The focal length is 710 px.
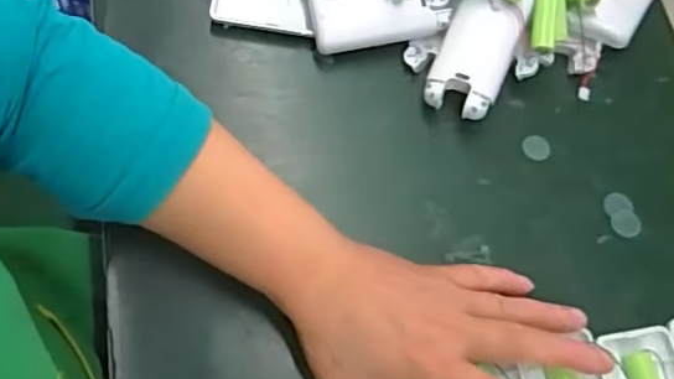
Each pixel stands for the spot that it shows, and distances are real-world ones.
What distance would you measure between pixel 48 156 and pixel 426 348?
0.742 feet

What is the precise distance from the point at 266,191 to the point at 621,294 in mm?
229

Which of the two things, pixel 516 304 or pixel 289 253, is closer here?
pixel 289 253

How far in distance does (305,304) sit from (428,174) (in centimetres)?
13.9

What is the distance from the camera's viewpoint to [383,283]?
16.03 inches

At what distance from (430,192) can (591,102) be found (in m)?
0.131

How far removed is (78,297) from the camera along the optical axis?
0.588 m

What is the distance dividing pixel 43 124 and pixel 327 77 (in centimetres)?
21.1

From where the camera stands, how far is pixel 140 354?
42.7 cm

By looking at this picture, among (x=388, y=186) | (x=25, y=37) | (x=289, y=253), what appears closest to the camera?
(x=25, y=37)

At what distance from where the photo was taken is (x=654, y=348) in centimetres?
45.5

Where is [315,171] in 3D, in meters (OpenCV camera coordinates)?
(-0.016, -0.013, 0.477)

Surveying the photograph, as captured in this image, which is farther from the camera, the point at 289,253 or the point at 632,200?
the point at 632,200

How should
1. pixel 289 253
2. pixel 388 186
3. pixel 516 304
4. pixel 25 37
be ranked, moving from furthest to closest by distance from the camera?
pixel 388 186 > pixel 516 304 > pixel 289 253 > pixel 25 37

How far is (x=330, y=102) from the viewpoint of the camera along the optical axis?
0.494 m

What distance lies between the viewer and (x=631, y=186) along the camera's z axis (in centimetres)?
49.8

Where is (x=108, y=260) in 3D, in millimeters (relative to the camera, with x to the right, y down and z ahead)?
(-146, 45, 441)

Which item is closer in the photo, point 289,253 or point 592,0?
point 289,253

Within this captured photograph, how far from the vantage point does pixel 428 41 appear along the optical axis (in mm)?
502

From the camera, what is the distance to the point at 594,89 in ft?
1.675

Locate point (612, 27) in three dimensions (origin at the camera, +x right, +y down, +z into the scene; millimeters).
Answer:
(184, -111, 502)

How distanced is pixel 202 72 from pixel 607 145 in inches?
10.92

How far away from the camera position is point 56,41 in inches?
13.80
